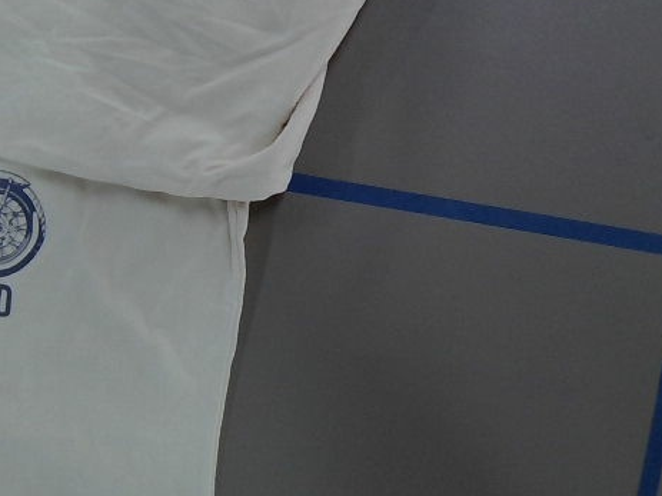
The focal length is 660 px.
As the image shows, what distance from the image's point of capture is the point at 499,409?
34.4cm

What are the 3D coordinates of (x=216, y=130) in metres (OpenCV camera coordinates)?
(-0.058, -0.060, 0.337)

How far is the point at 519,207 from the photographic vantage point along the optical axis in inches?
13.16

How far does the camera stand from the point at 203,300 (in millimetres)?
347

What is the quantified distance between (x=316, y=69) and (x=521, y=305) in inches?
6.31

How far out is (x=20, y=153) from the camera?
1.128 feet

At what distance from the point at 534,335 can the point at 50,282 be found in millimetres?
251

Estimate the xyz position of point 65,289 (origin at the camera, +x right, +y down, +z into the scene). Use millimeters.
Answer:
(-137, 21, 350)

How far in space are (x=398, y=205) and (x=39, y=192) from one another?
0.607 feet

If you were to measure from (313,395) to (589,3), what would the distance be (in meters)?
0.246

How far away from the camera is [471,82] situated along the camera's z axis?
330mm

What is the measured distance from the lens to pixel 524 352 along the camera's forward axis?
341 millimetres

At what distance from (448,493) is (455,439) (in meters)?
0.029

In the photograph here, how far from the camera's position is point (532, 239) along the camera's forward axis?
33.5 centimetres

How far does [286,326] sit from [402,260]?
69mm

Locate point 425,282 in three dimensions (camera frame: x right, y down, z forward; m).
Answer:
(0.049, 0.018, 0.341)

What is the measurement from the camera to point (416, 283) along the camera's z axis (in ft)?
1.119

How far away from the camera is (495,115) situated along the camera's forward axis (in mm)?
331
